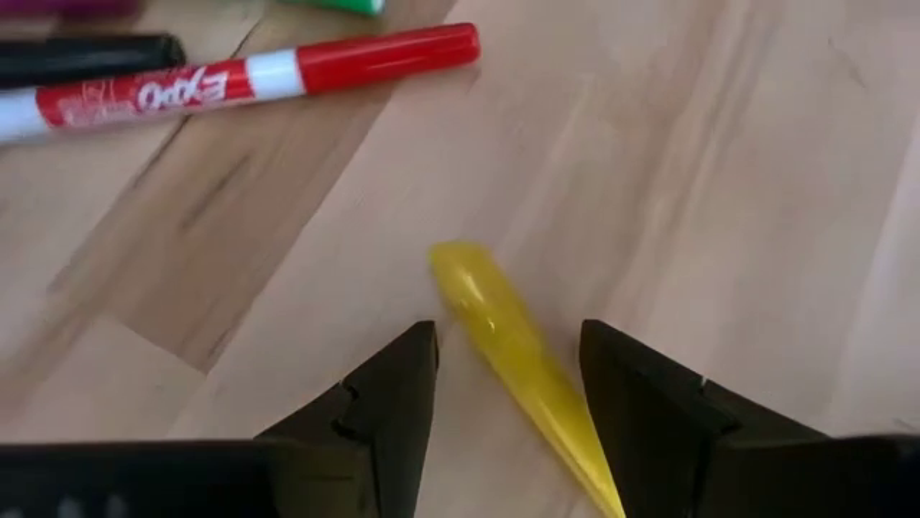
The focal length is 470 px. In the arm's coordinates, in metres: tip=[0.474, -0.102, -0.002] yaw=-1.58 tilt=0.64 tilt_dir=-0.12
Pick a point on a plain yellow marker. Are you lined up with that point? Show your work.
Plain yellow marker: pixel (519, 359)
Spot straight below the gripper: (514, 339)
Offset right in the picture ≈ 0.001 m
Offset up in the picture ≈ -0.005 m
Picture right, in the arm's axes = (cos(yaw), sin(yaw)) = (cos(-1.58), sin(-1.58)) = (-0.009, -1.000)
Picture up, in the arm's axes = (-sin(yaw), cos(yaw)) = (1.000, -0.009)
Move = offset right × picture right + offset up × picture up = 0.001 × (-0.009, -1.000) + (-0.005) × (1.000, -0.009) = (-0.005, -0.001) m
Target = tip + move = (0.474, -0.102) + (-0.005, -0.001) = (0.469, -0.103) m
Distance to move = √((-0.005)² + (-0.001)²) = 0.005 m
Lined up (within 0.02 m)? 0.005 < 0.02, so yes
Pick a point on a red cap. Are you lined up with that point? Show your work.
Red cap: pixel (388, 58)
Spot straight below the gripper: (514, 339)
Offset right in the picture ≈ -0.032 m
Offset up in the picture ≈ 0.069 m
Picture right, in the arm's axes = (cos(yaw), sin(yaw)) = (cos(-1.58), sin(-1.58)) = (-0.009, -1.000)
Picture up, in the arm's axes = (-sin(yaw), cos(yaw)) = (1.000, -0.009)
Move = offset right × picture right + offset up × picture up = -0.032 × (-0.009, -1.000) + 0.069 × (1.000, -0.009) = (0.069, 0.031) m
Target = tip + move = (0.474, -0.102) + (0.069, 0.031) = (0.543, -0.071) m
Distance to move = √(0.069² + 0.031²) = 0.076 m
Lined up (within 0.02 m)? 0.076 ≥ 0.02, so no
